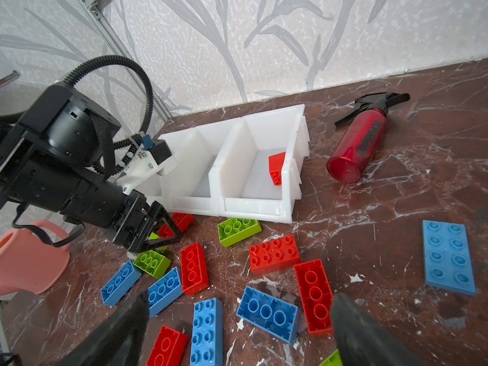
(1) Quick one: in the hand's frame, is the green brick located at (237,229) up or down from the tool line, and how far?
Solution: down by 4.4 inches
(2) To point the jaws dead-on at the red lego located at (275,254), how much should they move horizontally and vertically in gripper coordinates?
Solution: right by 2.1 inches / down by 4.1 inches
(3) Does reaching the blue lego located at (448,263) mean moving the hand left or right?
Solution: right
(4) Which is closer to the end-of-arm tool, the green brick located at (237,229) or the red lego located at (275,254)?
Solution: the red lego
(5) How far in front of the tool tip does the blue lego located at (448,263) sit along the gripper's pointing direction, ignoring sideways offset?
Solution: around 3.1 inches
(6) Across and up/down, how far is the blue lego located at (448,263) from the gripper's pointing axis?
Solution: right by 8.0 inches / down by 2.5 inches
